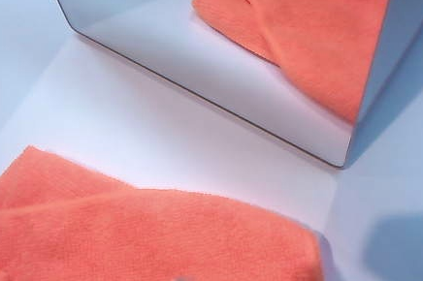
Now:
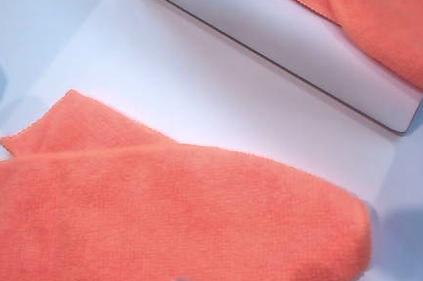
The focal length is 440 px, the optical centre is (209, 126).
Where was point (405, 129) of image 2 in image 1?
[342, 163]
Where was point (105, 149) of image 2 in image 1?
[67, 202]
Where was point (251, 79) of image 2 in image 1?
[204, 123]
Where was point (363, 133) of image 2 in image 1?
[308, 166]
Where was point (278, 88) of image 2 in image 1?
[229, 130]
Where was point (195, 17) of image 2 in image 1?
[147, 67]
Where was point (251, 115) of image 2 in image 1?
[206, 157]
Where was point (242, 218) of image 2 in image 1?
[202, 258]
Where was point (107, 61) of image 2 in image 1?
[65, 114]
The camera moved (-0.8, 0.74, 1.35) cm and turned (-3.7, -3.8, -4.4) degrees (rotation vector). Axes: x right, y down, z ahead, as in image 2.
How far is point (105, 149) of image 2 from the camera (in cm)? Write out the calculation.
Match in image 1: (67, 202)
Lens distortion: small
With the camera's turn undone = (67, 202) rotated by (3.7, 3.8, 4.4) degrees = (95, 162)
Parallax in y = 162 - 149 = 13 px
Pixels from centre = 162 - 126 = 36 px
Depth = (focal length * move down - pixels from centre * move ahead) / parallax = (440 * 0.74 - 36 * 1.35) / 13 = (325.6 - 48.6) / 13 = 277 / 13 = 21.3 cm
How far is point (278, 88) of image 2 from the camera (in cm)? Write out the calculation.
Match in image 1: (229, 130)
Lens distortion: small
With the camera's turn undone = (229, 130) rotated by (3.7, 3.8, 4.4) degrees = (259, 104)
Parallax in x = 259 - 278 = -19 px
Pixels from centre = 259 - 209 = 50 px
Depth = (focal length * move right - pixels from centre * move ahead) / parallax = (440 * (-0.8) - 50 * 1.35) / (-19) = (-352 - 67.5) / (-19) = -419.5 / (-19) = 22.1 cm
